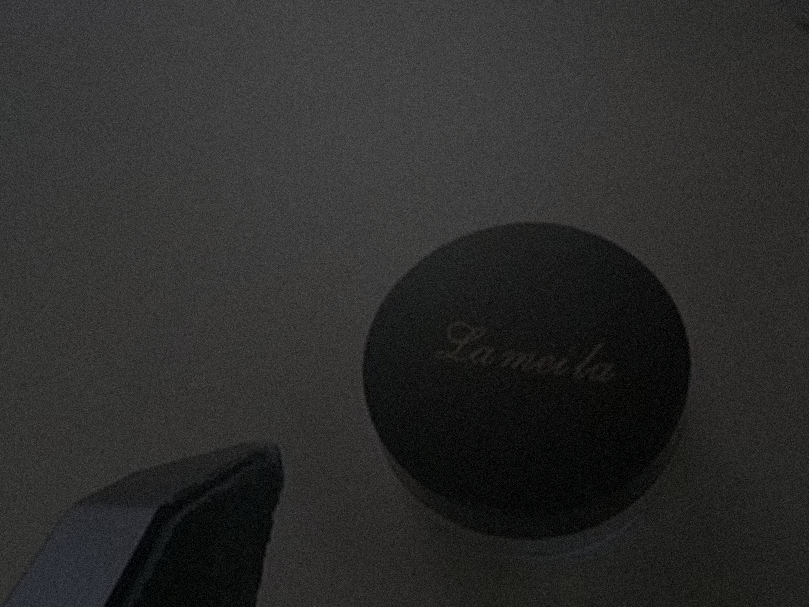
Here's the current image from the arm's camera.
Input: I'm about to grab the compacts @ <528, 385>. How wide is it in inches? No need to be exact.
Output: 2
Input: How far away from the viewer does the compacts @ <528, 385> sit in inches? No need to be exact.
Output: 6
